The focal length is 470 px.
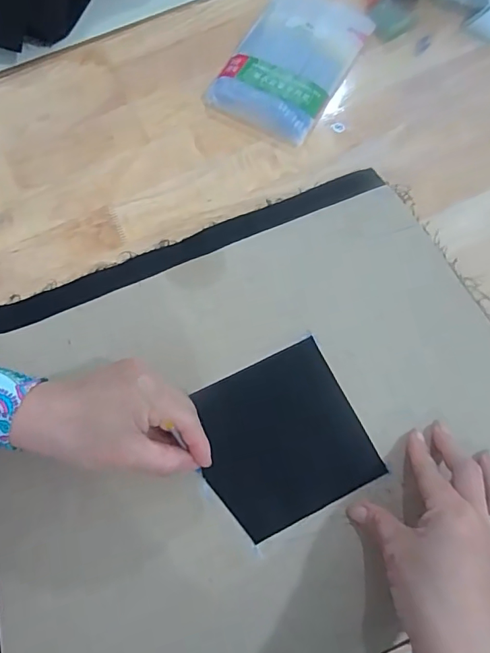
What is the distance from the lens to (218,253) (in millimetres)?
410

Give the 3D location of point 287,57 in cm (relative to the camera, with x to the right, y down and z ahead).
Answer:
(4.1, -27.2, 46.2)

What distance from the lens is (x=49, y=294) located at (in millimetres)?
407

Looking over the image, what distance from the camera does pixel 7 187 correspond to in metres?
0.450

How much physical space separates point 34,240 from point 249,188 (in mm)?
209

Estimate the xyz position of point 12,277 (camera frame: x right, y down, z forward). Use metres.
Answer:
(-0.215, -0.048, 0.424)

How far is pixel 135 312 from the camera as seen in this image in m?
0.399

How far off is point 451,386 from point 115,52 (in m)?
0.475

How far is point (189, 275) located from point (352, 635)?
286mm

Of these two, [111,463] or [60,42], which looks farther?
[60,42]

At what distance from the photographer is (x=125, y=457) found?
0.972ft

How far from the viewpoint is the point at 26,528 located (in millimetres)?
346

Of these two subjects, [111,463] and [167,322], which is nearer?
[111,463]

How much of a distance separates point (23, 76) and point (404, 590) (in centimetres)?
57.8

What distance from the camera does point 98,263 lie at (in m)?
0.422

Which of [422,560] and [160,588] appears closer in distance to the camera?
[422,560]

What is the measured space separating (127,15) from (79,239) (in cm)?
28.8

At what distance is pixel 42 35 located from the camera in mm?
507

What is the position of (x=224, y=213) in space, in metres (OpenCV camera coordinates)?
(-0.021, -0.109, 0.441)

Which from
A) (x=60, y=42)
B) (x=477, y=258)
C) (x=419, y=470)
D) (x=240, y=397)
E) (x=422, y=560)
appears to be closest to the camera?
(x=422, y=560)

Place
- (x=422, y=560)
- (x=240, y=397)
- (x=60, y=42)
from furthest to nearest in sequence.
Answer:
(x=60, y=42)
(x=240, y=397)
(x=422, y=560)

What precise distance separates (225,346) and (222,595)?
0.582 ft

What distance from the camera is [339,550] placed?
34.7 cm
